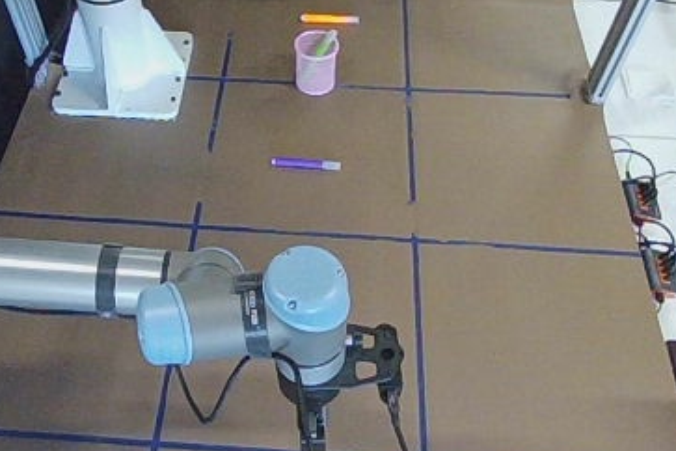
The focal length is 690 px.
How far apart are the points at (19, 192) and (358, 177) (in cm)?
64.3
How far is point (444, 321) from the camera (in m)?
1.146
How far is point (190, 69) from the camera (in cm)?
148.7
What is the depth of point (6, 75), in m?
1.545
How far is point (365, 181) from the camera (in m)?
1.315
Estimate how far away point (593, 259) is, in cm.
121.5
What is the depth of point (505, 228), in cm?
125.4
